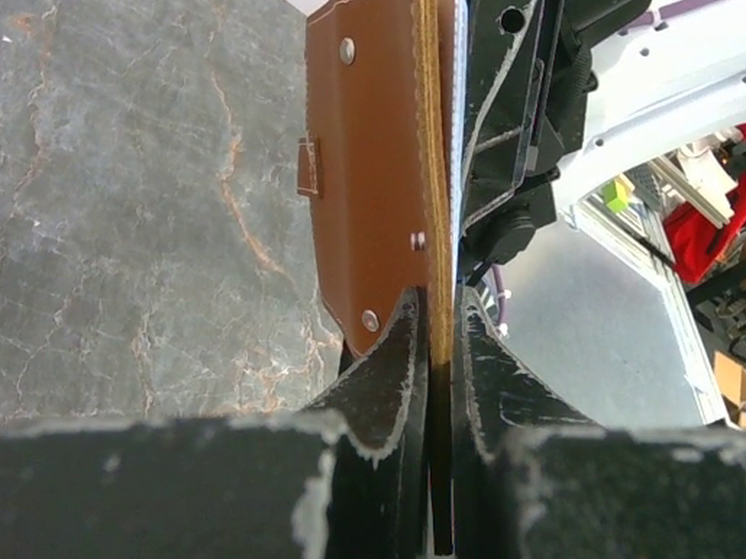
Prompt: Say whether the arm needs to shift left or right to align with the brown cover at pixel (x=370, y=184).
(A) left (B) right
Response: A

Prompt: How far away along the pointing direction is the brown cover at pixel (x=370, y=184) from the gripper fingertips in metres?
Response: 0.016 metres.

